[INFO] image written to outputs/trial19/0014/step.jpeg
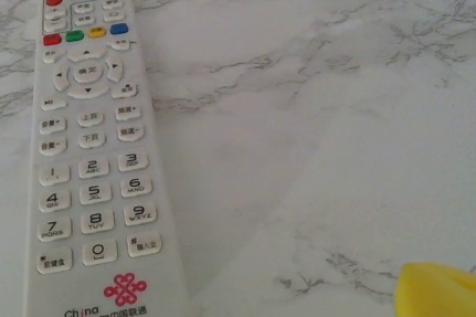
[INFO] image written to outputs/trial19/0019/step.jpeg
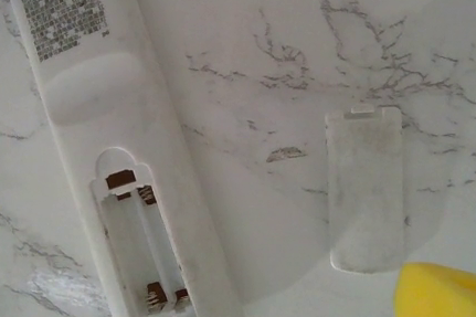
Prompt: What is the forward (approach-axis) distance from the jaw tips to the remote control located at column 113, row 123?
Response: 0.077 meters

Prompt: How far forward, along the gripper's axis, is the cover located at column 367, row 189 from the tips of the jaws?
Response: 0.059 meters

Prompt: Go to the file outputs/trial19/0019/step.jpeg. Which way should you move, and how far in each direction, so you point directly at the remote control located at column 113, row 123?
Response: left: 0.026 meters, up: 0.001 meters

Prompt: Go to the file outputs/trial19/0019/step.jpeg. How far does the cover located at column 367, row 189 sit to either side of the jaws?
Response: right: 0.065 meters

